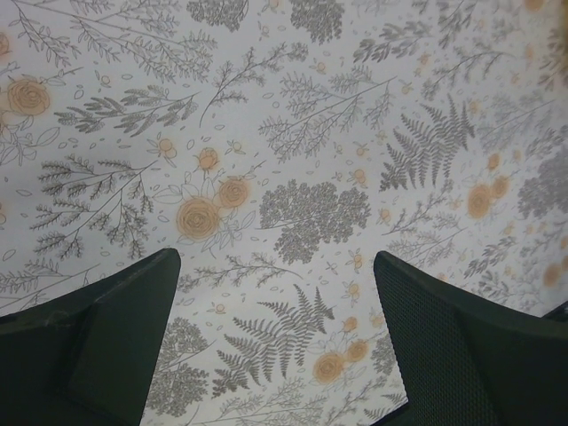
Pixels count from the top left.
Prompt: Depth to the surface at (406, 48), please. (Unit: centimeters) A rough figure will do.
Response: 38 cm

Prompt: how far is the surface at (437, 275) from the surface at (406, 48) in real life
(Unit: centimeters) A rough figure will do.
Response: 28 cm

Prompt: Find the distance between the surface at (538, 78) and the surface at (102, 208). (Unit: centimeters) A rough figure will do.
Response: 55 cm

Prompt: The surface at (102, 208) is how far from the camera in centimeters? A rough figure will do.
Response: 29 cm

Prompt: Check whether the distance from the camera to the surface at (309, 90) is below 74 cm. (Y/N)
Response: Y

